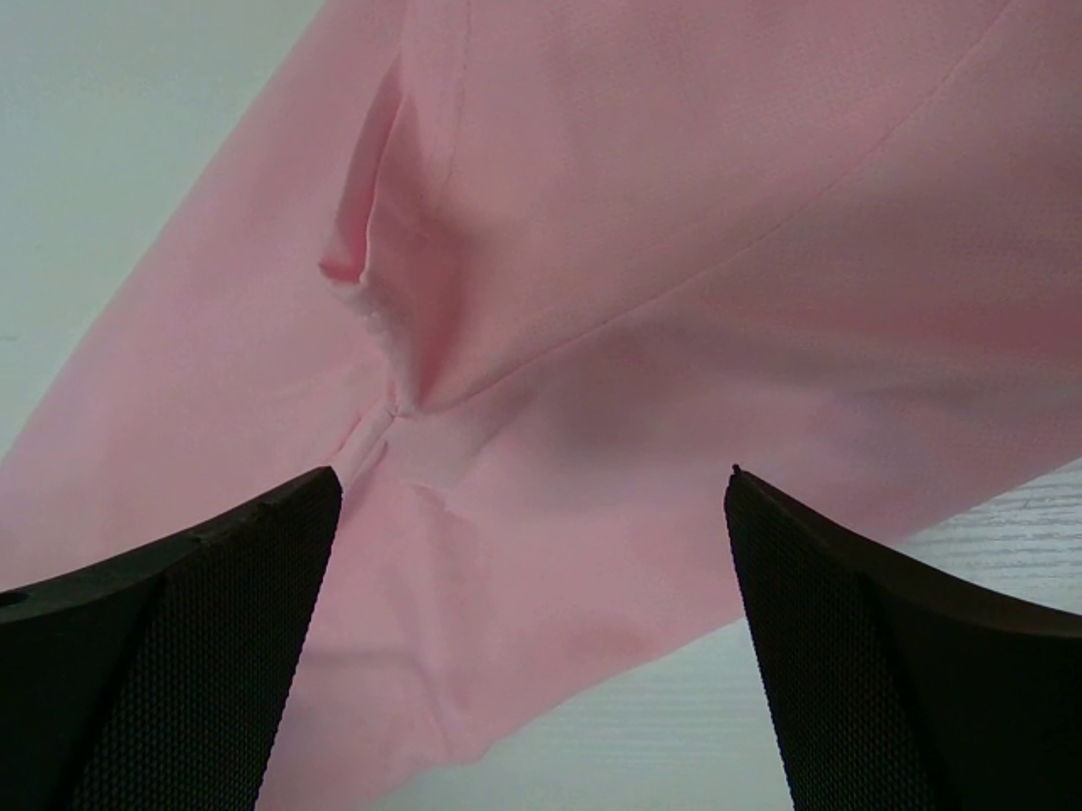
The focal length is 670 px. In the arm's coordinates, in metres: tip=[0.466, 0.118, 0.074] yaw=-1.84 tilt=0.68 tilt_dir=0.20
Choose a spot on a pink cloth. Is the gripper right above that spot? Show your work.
Pink cloth: pixel (651, 245)
Where the gripper would land: (603, 415)
Offset right in the image ≈ 0.013 m
Offset up in the image ≈ 0.050 m
Image right, in the arm's axes = (cos(yaw), sin(yaw)) = (cos(-1.84), sin(-1.84)) = (-0.266, -0.964)
Image up, in the arm's axes = (-sin(yaw), cos(yaw)) = (0.964, -0.266)
Move = offset right × image right + offset up × image up = 0.013 × (-0.266, -0.964) + 0.050 × (0.964, -0.266) = (0.045, -0.026) m
Goal = tip + move = (0.466, 0.118) + (0.045, -0.026) = (0.511, 0.092) m
Distance to move = √(0.045² + (-0.026)²) = 0.052 m
Lined up (within 0.02 m)? 0.052 ≥ 0.02, so no
